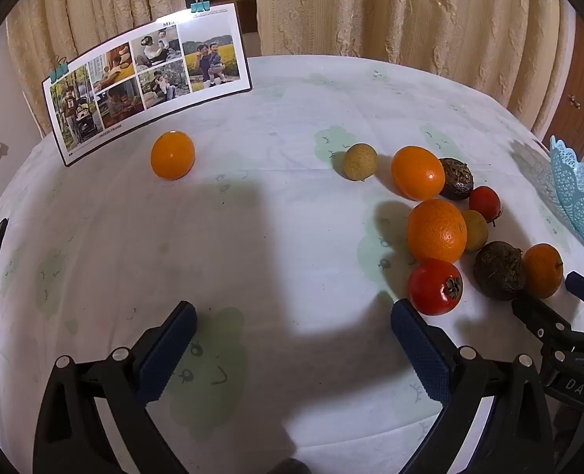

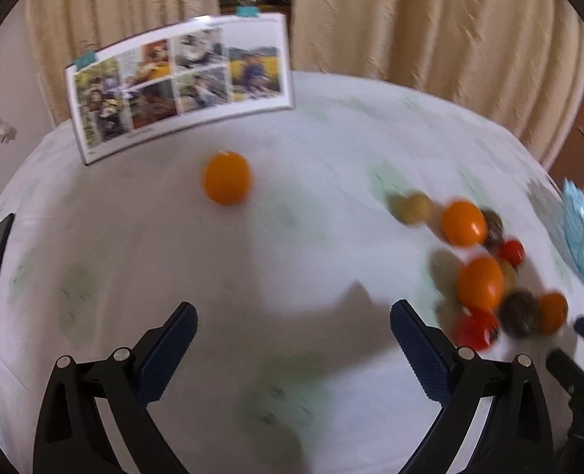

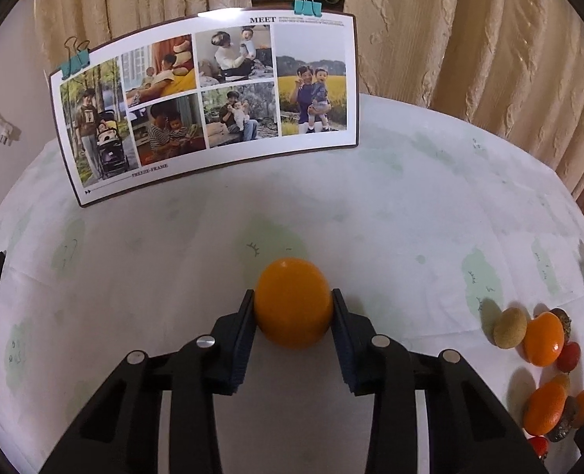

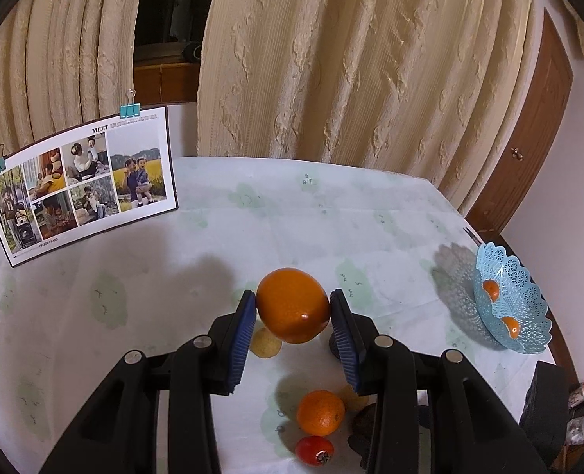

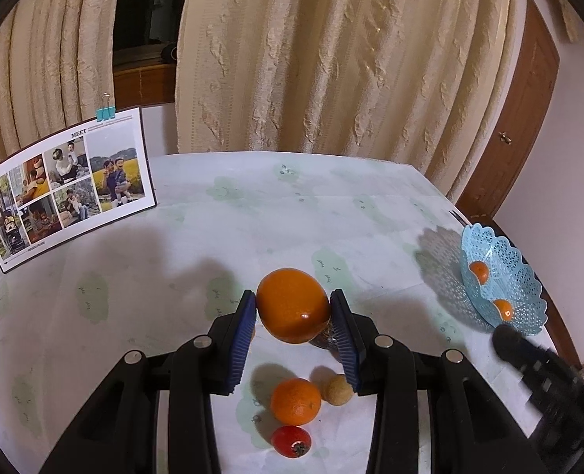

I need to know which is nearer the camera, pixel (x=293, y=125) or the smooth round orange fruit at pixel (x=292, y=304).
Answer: The smooth round orange fruit at pixel (x=292, y=304)
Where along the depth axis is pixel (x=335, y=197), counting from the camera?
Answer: 38.6 cm
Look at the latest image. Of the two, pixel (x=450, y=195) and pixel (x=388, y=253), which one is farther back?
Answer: Pixel (x=450, y=195)
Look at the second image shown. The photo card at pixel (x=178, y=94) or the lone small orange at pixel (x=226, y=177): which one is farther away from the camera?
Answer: The photo card
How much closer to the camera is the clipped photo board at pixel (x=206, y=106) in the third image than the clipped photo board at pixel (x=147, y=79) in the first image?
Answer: 4.7 cm
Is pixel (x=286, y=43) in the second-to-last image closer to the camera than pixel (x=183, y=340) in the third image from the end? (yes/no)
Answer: No
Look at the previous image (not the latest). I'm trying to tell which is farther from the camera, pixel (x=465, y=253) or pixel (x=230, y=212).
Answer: Pixel (x=465, y=253)
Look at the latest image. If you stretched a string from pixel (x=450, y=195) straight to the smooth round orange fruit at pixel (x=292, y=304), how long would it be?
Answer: 114.8 cm
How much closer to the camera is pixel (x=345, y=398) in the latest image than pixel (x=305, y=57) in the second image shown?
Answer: 33.6 cm
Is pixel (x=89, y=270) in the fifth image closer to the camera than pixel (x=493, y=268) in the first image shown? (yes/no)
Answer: No
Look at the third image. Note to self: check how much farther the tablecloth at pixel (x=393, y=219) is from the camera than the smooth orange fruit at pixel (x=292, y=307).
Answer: 7.5 cm
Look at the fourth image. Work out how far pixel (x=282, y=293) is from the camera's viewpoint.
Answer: 11.4 cm
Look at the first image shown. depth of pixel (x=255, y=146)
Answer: 19.8 cm
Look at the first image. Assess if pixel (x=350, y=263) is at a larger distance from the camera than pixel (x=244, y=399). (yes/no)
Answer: Yes
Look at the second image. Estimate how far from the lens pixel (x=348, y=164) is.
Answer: 21.7 cm
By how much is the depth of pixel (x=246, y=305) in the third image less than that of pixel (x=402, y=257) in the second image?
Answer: 5.6 cm
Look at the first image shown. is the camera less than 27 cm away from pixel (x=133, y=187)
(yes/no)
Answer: Yes
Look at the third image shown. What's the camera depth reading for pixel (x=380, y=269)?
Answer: 14.5 cm
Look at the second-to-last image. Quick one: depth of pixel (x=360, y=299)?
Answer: 26.2 cm
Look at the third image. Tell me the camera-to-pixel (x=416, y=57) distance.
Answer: 34.4 cm
